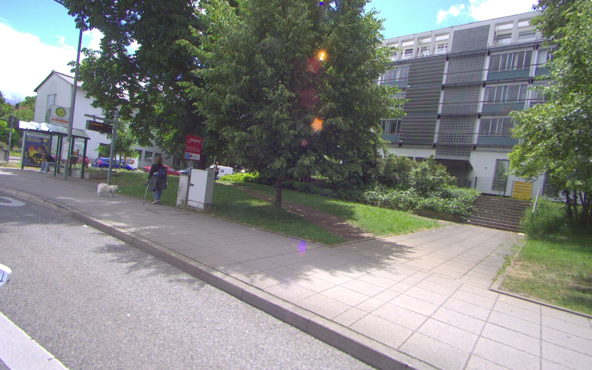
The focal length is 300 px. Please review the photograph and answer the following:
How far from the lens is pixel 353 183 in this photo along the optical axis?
876 inches

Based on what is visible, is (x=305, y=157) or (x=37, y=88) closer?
(x=305, y=157)

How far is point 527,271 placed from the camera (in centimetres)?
650

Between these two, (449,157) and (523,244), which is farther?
(449,157)

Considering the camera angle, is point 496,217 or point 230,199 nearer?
point 230,199

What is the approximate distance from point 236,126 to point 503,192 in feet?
95.7

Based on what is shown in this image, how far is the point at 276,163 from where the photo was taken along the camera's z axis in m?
8.11

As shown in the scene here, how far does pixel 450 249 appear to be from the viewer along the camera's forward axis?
8337 mm

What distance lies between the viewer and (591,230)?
12111 mm

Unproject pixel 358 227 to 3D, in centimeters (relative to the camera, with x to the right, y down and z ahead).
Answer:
(204, 108, 1012)

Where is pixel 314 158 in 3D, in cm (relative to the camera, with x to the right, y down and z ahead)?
(50, -95, 860)

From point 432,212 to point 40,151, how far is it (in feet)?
80.6

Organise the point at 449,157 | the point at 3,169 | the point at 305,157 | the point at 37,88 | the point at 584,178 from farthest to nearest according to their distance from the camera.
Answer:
the point at 37,88, the point at 449,157, the point at 3,169, the point at 305,157, the point at 584,178

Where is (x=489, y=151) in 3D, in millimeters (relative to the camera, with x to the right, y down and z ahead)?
(18662, -3941, 29530)

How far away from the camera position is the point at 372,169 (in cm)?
2235

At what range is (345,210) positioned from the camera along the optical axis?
13.0m

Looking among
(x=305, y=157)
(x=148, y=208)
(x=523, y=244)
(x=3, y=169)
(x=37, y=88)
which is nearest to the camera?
(x=305, y=157)

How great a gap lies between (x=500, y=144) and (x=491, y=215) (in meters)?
16.1

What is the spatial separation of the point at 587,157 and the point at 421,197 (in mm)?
13325

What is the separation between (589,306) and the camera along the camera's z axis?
4573 millimetres

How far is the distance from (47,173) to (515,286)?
22447 millimetres

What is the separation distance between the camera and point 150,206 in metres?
9.84

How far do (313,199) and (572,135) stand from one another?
11.5 meters
